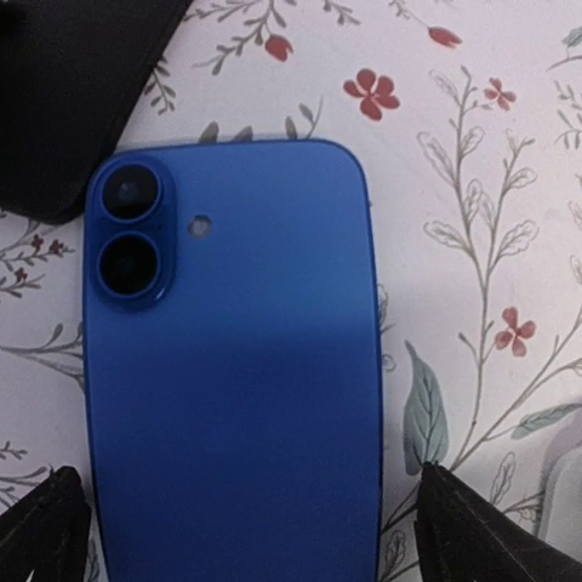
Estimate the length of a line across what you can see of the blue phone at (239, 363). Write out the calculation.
True span ~ 7.1 cm
Opposite edges: (86, 367), (380, 360)
Apparent span = sqrt((380 - 86)**2 + (367 - 360)**2) = 294 px
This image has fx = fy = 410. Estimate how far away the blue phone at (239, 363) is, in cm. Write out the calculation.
Distance from the camera = focal length * true span / apparent span = 410 * 7.1 / 294 = 9.9 cm
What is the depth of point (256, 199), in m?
0.098
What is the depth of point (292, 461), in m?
0.093
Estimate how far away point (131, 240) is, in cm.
9.4
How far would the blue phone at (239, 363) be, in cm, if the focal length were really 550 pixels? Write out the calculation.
Distance from the camera = focal length * true span / apparent span = 550 * 7.1 / 294 = 13.3 cm
